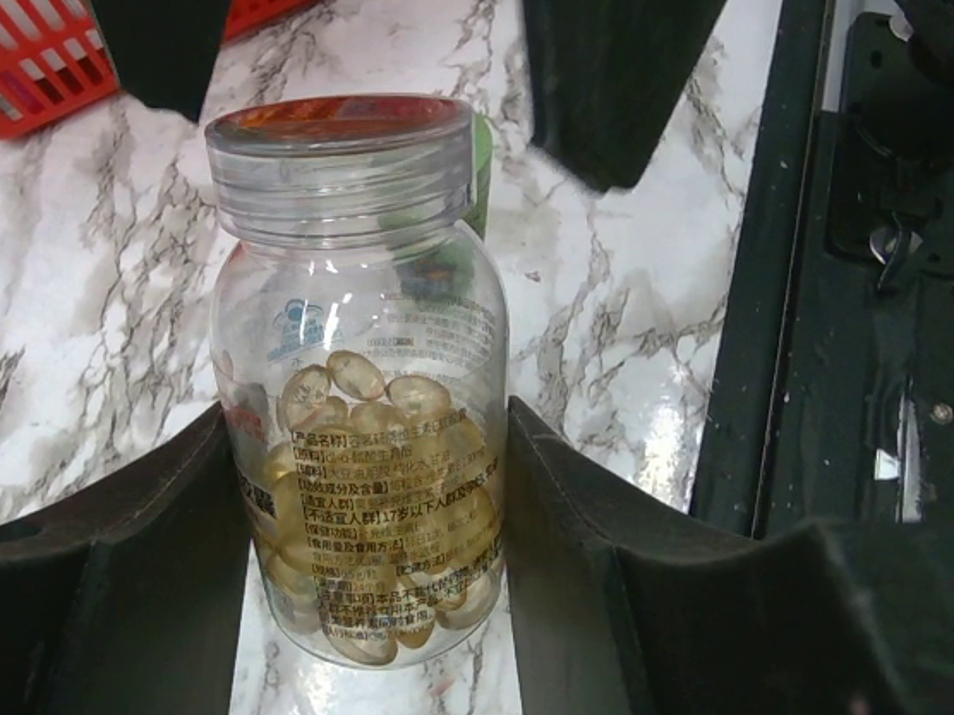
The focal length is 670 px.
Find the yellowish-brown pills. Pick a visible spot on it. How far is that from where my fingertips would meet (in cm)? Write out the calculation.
Where the fingertips would meet: pixel (380, 412), depth: about 14.9 cm
Yellowish-brown pills: pixel (371, 482), depth: about 10.2 cm
Forward = object depth - fingertip depth = 10.2 - 14.9 = -4.7 cm
Right of the fingertips: about 0.1 cm
Down from the fingertips: about 0.5 cm
Straight-line distance = sqrt(forward^2 + right^2 + down^2) = sqrt((-4.7)^2 + 0.1^2 + 0.5^2) = 4.7 cm
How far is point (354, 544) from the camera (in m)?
0.106
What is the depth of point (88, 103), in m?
0.464
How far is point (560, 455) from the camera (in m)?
0.105
